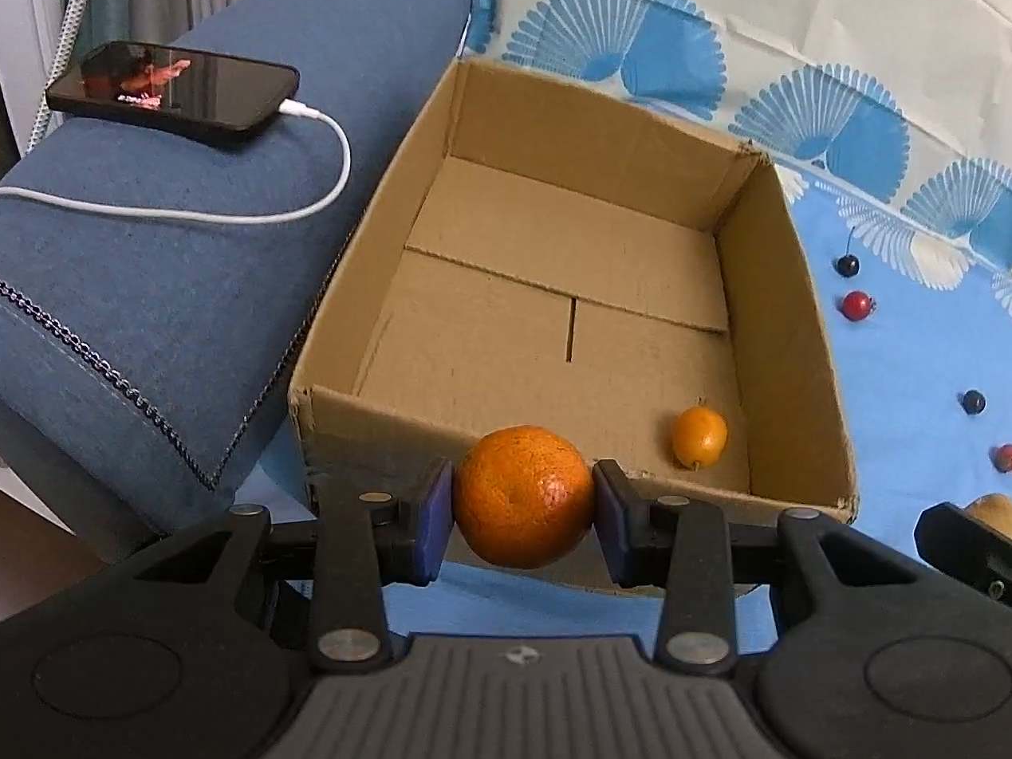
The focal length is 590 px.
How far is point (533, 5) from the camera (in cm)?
62.6
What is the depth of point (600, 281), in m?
0.47
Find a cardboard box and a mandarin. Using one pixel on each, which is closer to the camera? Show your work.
Cardboard box: at (799, 306), depth ~ 37.0 cm
Mandarin: at (524, 499), depth ~ 12.9 cm
Compare the depths: 12.9 < 37.0
Closer to the camera: mandarin
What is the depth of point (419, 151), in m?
0.40
